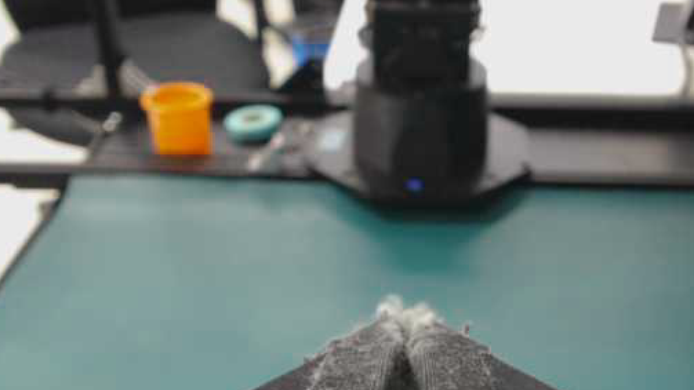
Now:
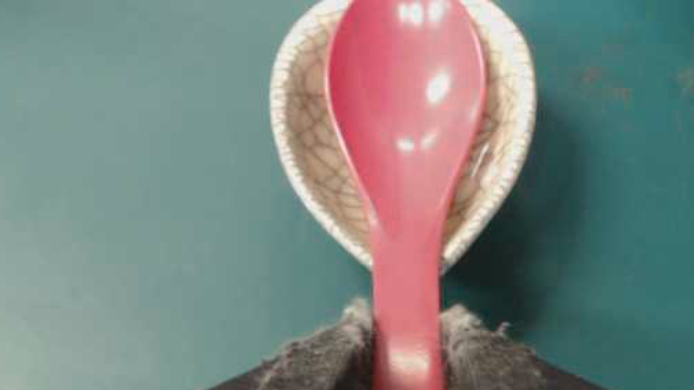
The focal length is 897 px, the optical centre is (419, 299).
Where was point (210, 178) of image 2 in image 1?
out of view
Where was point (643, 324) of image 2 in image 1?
out of view
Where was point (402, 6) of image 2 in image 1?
out of view
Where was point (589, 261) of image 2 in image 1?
out of view
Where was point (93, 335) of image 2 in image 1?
out of view
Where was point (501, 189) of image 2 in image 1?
out of view
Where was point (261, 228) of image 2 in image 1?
out of view
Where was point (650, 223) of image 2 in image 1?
out of view
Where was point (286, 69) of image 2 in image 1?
out of view
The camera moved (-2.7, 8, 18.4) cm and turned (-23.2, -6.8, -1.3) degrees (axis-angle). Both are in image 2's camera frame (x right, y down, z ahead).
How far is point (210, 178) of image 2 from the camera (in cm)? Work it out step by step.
Same point in image 1: out of view, so can't triangulate
Estimated depth: about 23.7 cm
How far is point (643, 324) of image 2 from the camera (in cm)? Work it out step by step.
Same point in image 1: out of view, so can't triangulate
Estimated depth: about 20.9 cm
